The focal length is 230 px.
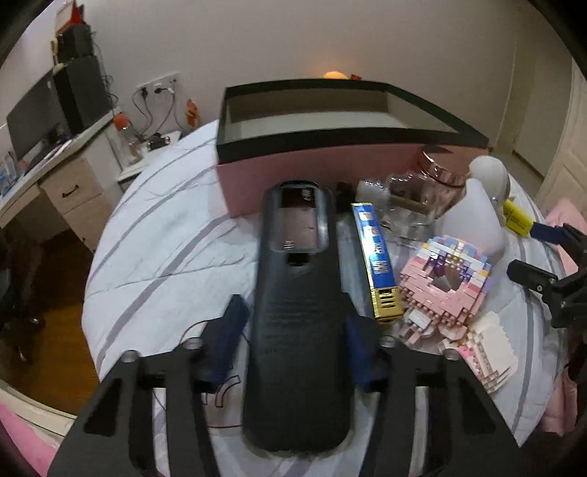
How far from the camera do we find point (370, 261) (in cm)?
11.3

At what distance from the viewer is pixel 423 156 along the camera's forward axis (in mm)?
140

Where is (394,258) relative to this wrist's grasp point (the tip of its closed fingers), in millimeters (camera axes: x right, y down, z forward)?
(69, -24, 3)

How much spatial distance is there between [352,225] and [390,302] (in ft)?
0.200

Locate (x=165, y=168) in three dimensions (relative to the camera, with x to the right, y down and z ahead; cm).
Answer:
(-14.3, -8.4, 22.6)

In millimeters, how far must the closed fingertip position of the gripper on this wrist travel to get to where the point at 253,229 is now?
54

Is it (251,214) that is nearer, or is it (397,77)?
(251,214)

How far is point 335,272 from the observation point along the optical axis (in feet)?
0.346

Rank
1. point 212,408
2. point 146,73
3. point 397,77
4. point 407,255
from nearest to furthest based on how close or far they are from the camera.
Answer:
point 212,408 < point 407,255 < point 146,73 < point 397,77

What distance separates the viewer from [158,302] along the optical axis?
118 millimetres

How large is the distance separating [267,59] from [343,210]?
1.233 m

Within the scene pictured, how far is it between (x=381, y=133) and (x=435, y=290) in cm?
11.1

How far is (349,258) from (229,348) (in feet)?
0.289

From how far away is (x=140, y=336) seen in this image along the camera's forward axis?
0.336 ft

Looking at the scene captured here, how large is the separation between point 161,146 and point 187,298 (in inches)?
43.67

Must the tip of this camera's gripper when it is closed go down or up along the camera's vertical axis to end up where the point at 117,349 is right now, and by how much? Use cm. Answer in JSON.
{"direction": "down", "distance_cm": 3.0}

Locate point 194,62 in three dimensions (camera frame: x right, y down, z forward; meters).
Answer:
(-0.484, -0.921, 0.818)

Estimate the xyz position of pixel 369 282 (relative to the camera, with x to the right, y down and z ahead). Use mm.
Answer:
(40, 20, 106)

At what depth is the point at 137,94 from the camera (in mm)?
810

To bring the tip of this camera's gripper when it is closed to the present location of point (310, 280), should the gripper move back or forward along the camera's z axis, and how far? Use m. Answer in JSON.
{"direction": "back", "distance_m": 0.027}

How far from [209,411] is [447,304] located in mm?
125

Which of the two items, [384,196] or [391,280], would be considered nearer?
[391,280]

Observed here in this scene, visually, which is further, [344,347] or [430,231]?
[430,231]

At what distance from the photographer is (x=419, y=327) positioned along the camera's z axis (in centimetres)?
9.5

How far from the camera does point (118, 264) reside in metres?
0.138

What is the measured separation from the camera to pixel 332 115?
305 millimetres

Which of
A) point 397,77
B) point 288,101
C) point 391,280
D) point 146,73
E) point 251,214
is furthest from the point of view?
point 397,77
